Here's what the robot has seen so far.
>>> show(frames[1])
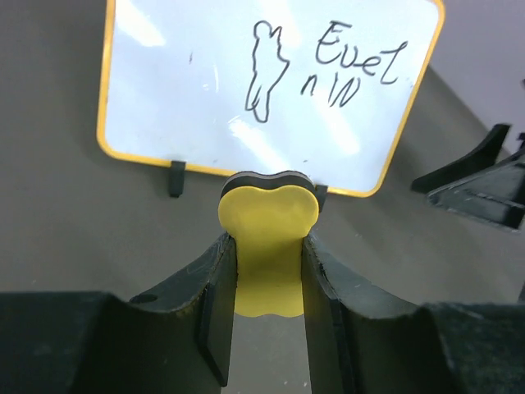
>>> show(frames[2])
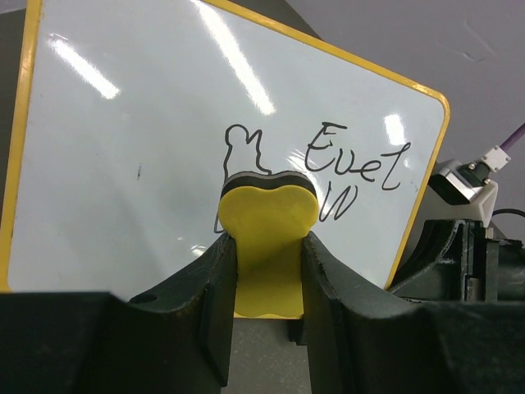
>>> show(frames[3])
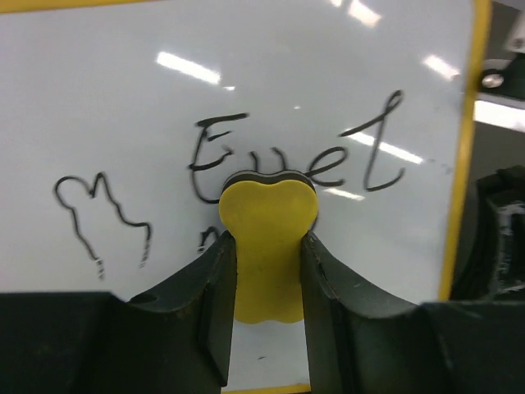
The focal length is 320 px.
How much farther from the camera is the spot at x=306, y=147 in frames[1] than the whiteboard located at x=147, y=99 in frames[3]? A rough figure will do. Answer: 197 millimeters
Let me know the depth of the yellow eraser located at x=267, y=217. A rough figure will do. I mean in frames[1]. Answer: Roughly 126 millimeters
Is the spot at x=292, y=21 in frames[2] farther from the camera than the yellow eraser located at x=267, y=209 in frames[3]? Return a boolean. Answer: True
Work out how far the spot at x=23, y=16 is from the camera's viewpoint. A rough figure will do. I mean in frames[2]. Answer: Roughly 284 millimeters
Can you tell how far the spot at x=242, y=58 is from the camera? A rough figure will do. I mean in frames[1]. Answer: Roughly 281 millimeters
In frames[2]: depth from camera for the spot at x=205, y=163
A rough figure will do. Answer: Roughly 209 millimeters
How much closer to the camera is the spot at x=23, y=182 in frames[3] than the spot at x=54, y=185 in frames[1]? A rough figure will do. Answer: 143 millimeters
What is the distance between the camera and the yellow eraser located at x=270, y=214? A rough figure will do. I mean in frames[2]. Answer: Roughly 125 millimeters
